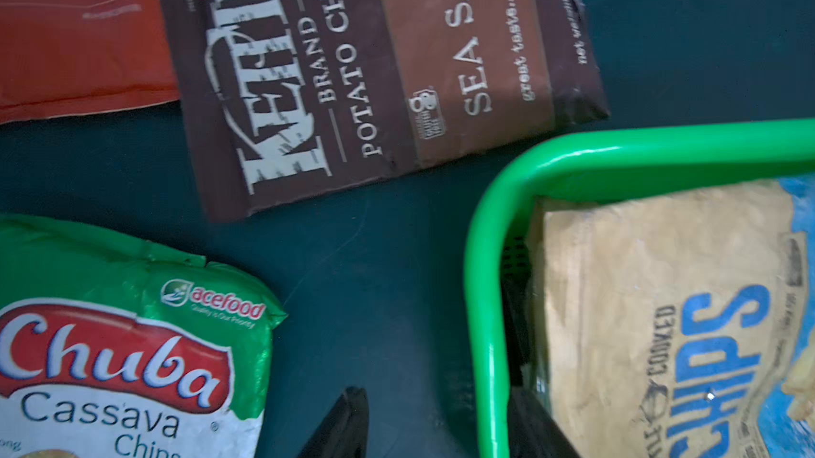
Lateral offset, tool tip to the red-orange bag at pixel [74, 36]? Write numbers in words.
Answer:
Two hundred sixteen millimetres left
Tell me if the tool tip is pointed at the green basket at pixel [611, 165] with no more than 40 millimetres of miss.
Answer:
No
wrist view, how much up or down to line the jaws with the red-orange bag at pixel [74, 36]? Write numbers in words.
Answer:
Ninety-six millimetres up
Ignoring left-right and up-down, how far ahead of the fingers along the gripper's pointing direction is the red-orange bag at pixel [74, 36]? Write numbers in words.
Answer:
One hundred fifty-six millimetres
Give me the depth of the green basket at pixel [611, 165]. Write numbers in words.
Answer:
One hundred seventy millimetres
